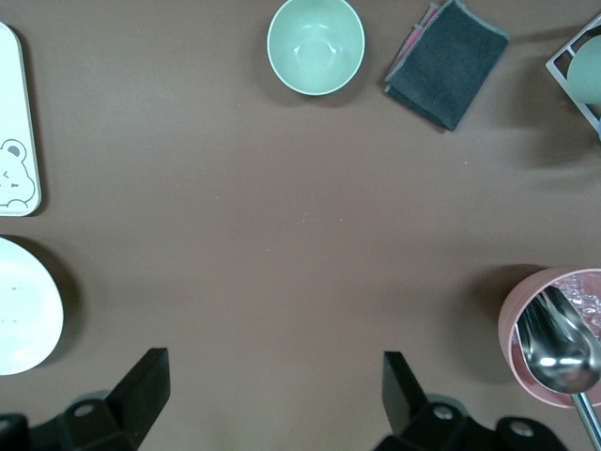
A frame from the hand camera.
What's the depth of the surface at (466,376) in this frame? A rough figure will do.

The scene depth at the surface at (466,376) is 58 cm.

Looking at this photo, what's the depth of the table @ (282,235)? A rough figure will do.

The table @ (282,235) is at a depth of 55 cm.

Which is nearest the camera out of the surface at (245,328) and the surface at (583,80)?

Looking at the surface at (245,328) and the surface at (583,80), the camera sits closer to the surface at (583,80).

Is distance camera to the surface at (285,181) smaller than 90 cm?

yes

